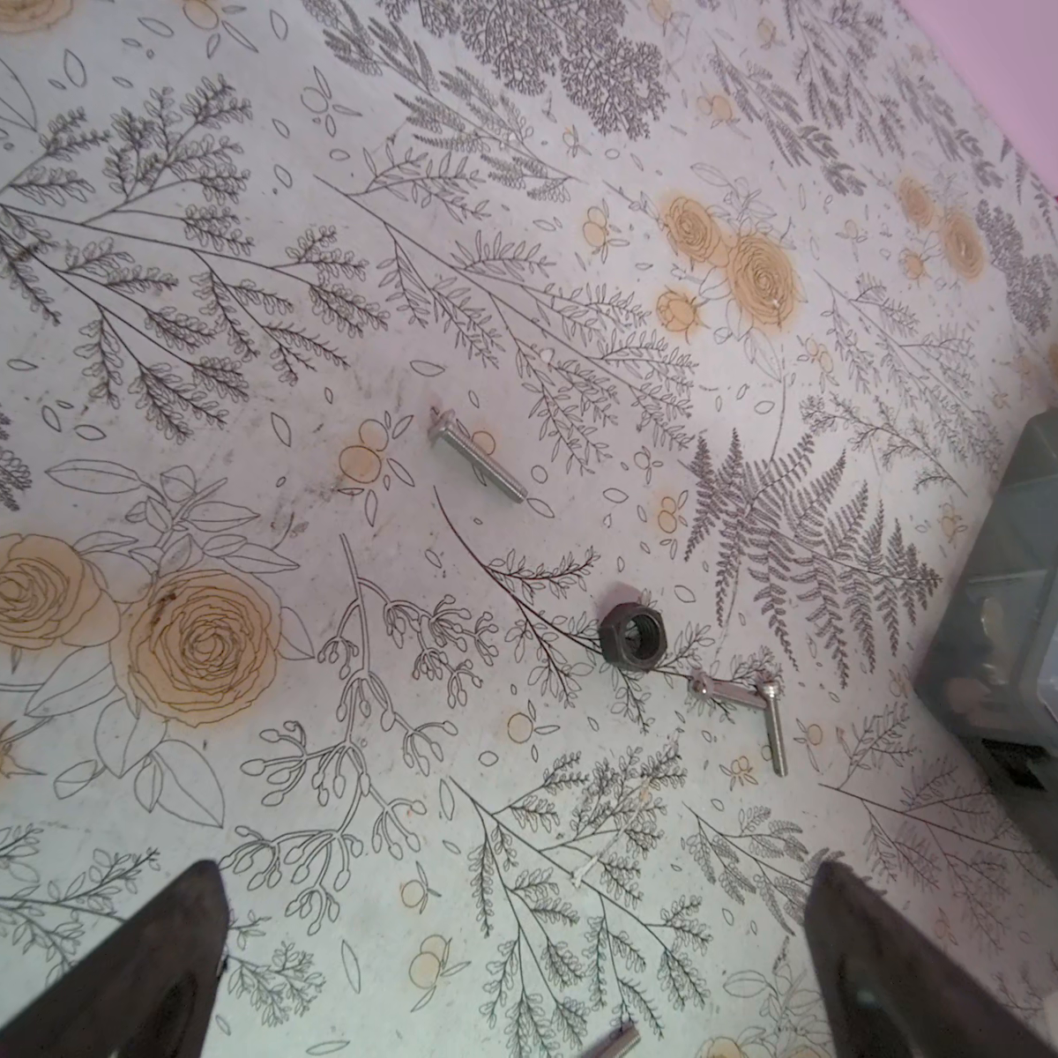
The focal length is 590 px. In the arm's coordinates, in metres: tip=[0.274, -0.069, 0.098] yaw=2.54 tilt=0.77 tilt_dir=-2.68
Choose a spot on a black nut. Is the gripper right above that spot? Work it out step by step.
Black nut: at (629, 633)
Going straight down, the gripper lands at: (395, 784)
Error right in the image: about 0.080 m
Error up in the image: about 0.041 m
Image right, in the arm's axes = (cos(yaw), sin(yaw)) = (cos(2.54), sin(2.54)) = (-0.824, 0.566)
Image up, in the arm's axes = (-sin(yaw), cos(yaw)) = (-0.566, -0.824)
Move = error right * image right + error up * image up = 0.080 * (-0.824, 0.566) + 0.041 * (-0.566, -0.824) = (-0.089, 0.011) m
New position = tip + move = (0.274, -0.069) + (-0.089, 0.011) = (0.185, -0.058) m
Distance to move = sqrt((-0.089)^2 + 0.011^2) = 0.090 m
Lined up (within 0.02 m)? 0.090 >= 0.02, so no
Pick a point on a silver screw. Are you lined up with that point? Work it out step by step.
Silver screw: at (447, 431)
Going straight down, the gripper lands at: (395, 784)
Error right in the image: about 0.012 m
Error up in the image: about 0.101 m
Image right, in the arm's axes = (cos(yaw), sin(yaw)) = (cos(2.54), sin(2.54)) = (-0.824, 0.566)
Image up, in the arm's axes = (-sin(yaw), cos(yaw)) = (-0.566, -0.824)
Move = error right * image right + error up * image up = 0.012 * (-0.824, 0.566) + 0.101 * (-0.566, -0.824) = (-0.067, -0.076) m
New position = tip + move = (0.274, -0.069) + (-0.067, -0.076) = (0.207, -0.145) m
Distance to move = sqrt((-0.067)^2 + (-0.076)^2) = 0.101 m
Lined up (within 0.02 m)? 0.101 >= 0.02, so no
